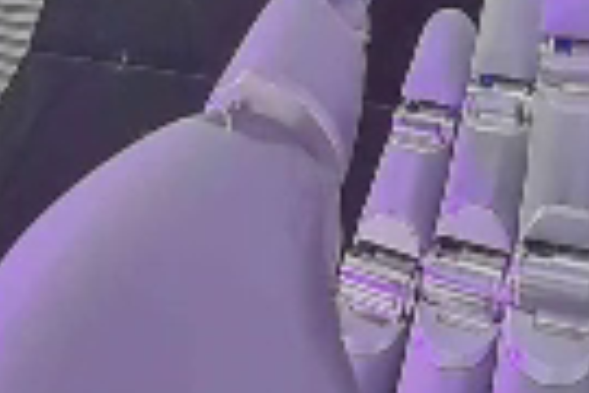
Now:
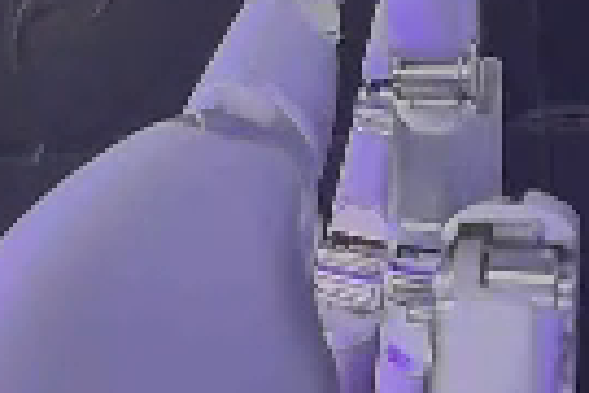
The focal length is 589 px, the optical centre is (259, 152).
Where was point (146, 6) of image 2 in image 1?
out of view
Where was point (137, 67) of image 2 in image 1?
out of view
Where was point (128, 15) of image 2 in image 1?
out of view
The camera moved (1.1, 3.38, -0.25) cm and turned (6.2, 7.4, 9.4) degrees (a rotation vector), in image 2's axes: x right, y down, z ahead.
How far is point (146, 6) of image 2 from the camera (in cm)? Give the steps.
Same point in image 1: out of view, so can't triangulate
Depth by eye ≈ 101.0 cm
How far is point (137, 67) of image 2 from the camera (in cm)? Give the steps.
Same point in image 1: out of view, so can't triangulate
Depth by eye ≈ 96.6 cm
